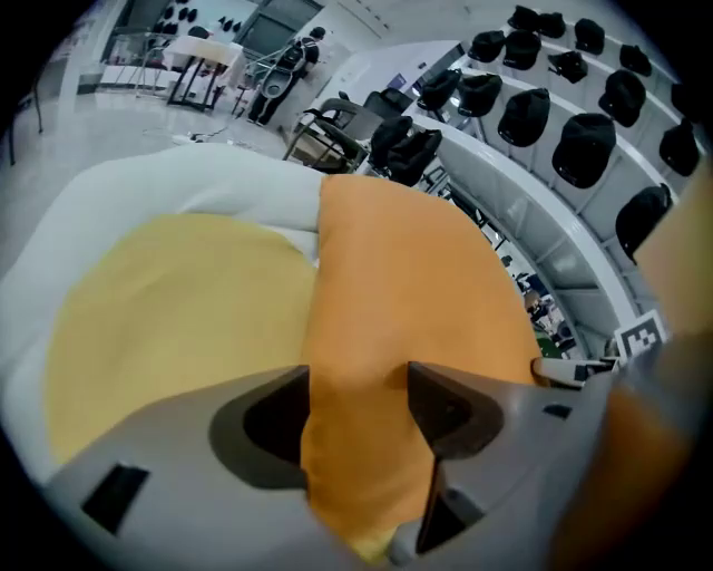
Question: depth of pixel (412, 195)
[A] 10.3 cm
[B] 20.4 cm
Answer: B

Question: the camera and pixel (441, 209) less than 50 cm apart?
[A] No
[B] Yes
Answer: B

Question: Taking pixel (360, 311) as the reference, how far behind it is pixel (398, 267) in depth?
[A] 2.8 cm
[B] 1.3 cm
Answer: A

Question: does pixel (392, 399) exceed 16 cm in distance from the camera
[A] No
[B] Yes
Answer: A

Question: What's the camera depth reading for pixel (308, 247)?
[A] 195.3 cm
[B] 27.2 cm
[C] 101.2 cm
[D] 52.4 cm
Answer: B

